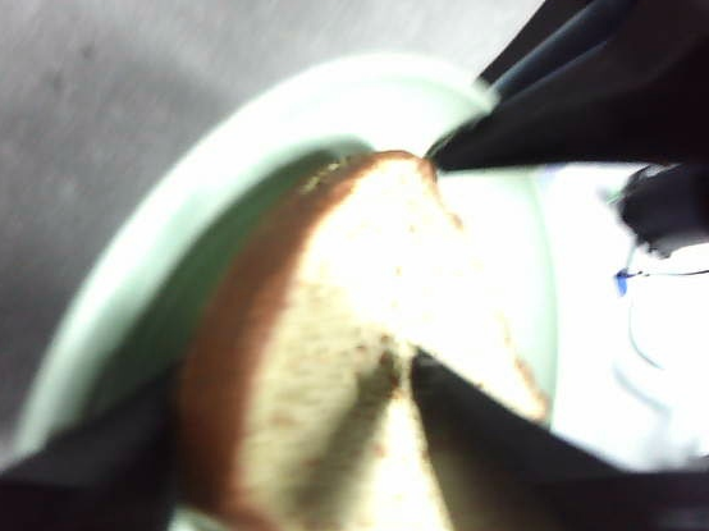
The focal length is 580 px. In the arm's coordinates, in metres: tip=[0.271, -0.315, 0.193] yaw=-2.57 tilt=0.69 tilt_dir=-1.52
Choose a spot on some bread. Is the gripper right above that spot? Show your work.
Bread: at (306, 457)
Spot straight below the gripper: (308, 363)
Error right in the image ≈ -0.009 m
Error up in the image ≈ -0.017 m
Image right, in the arm's axes = (cos(yaw), sin(yaw)) = (cos(-2.57), sin(-2.57)) = (-0.841, -0.541)
Image up, in the arm's axes = (-sin(yaw), cos(yaw)) = (0.541, -0.841)
Move = error right · image right + error up · image up = -0.009 · (-0.841, -0.541) + (-0.017) · (0.541, -0.841) = (-0.002, 0.019) m
New position = tip + move = (0.271, -0.315) + (-0.002, 0.019) = (0.269, -0.296) m
Distance to move = √((-0.002)² + 0.019²) = 0.019 m
Lined up (within 0.02 m)? 0.019 < 0.02, so yes
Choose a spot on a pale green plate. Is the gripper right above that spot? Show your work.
Pale green plate: at (127, 323)
Spot straight below the gripper: (308, 363)
Error right in the image ≈ -0.041 m
Error up in the image ≈ 0.007 m
Image right, in the arm's axes = (cos(yaw), sin(yaw)) = (cos(-2.57), sin(-2.57)) = (-0.841, -0.541)
Image up, in the arm's axes = (-sin(yaw), cos(yaw)) = (0.541, -0.841)
Move = error right · image right + error up · image up = -0.041 · (-0.841, -0.541) + 0.007 · (0.541, -0.841) = (0.038, 0.016) m
New position = tip + move = (0.271, -0.315) + (0.038, 0.016) = (0.309, -0.299) m
Distance to move = √(0.038² + 0.016²) = 0.041 m
Lined up (within 0.02 m)? 0.041 ≥ 0.02, so no
